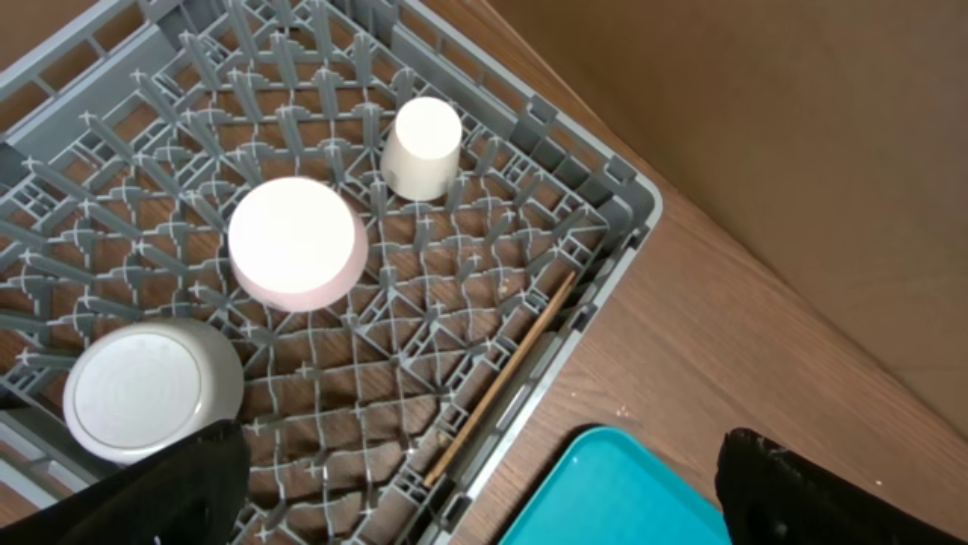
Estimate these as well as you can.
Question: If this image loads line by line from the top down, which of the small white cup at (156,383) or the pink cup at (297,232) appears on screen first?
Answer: The pink cup.

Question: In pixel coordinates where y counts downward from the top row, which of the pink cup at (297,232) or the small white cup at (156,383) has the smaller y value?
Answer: The pink cup.

